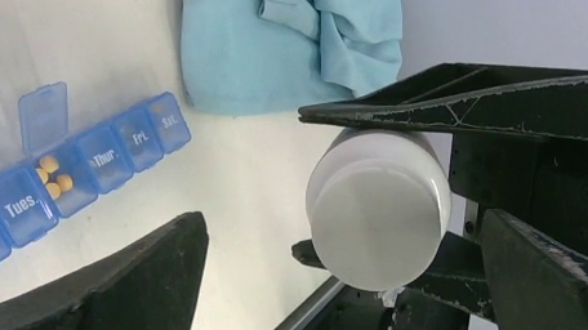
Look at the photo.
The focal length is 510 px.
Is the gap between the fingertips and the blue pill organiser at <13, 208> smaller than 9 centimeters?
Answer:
No.
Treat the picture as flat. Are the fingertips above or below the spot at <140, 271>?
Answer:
Above.
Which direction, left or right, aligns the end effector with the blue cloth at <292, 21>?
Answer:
Left.
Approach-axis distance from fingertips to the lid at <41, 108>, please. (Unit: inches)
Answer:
About 4.1 inches.
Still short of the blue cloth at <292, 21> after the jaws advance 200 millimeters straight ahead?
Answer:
Yes.
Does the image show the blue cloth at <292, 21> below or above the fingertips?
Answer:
Above.
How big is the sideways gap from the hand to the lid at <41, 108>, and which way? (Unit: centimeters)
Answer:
Left: 15.7 centimeters.
